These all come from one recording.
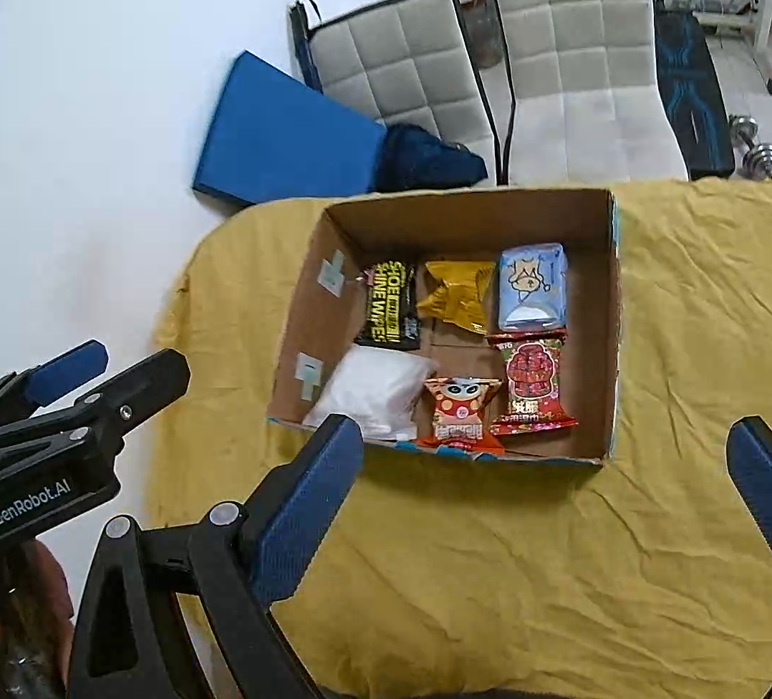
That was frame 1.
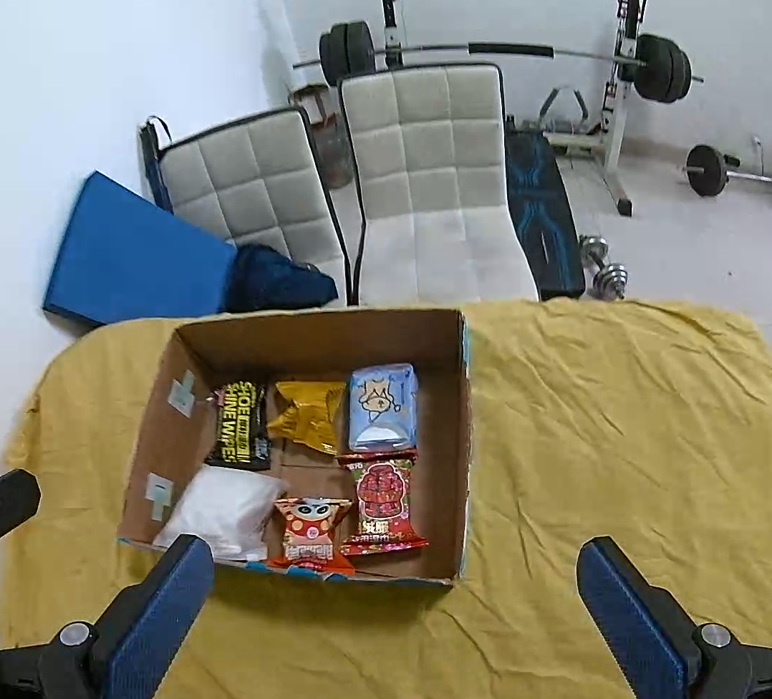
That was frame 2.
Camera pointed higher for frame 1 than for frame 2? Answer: no
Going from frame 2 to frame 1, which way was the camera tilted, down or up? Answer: down
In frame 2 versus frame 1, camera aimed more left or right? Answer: right
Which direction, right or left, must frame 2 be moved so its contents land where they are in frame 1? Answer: right
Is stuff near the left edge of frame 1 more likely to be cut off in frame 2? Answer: yes
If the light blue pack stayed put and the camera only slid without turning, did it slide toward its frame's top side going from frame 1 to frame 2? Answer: yes
